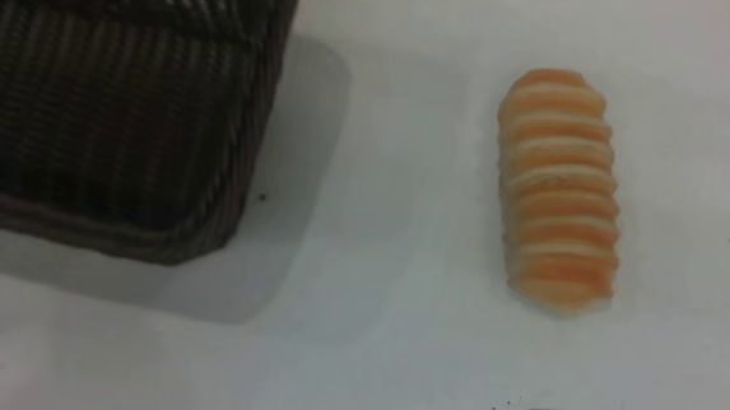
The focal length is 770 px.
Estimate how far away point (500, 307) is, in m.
0.443
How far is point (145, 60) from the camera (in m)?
0.501
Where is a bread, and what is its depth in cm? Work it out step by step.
Position in the image: (558, 206)
Edge pixels: (501, 194), (615, 188)
Size in the image = √((615 − 501)² + (194 − 188)²) = 114 px
Real size ≈ 6.3 cm
Depth = focal length × real size / size in the image = 770 × 6.3 / 114 = 42.6 cm
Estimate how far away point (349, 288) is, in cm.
45.6
